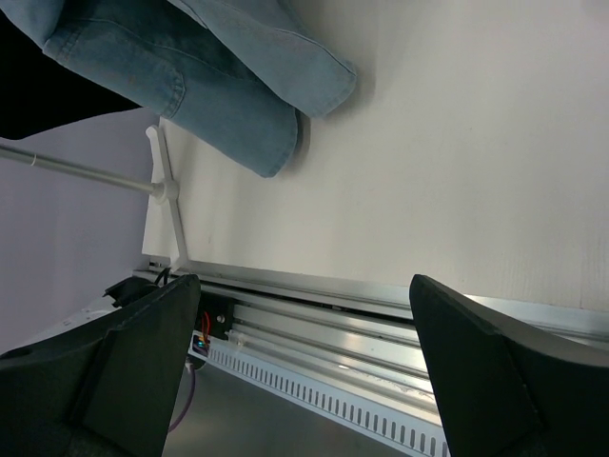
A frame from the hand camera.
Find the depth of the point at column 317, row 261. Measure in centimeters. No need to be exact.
About 50 cm
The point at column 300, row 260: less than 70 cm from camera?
Yes
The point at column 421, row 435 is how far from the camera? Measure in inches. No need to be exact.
About 15 in
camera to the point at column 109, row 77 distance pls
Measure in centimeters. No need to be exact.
About 38 cm
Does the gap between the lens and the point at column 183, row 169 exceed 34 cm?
Yes
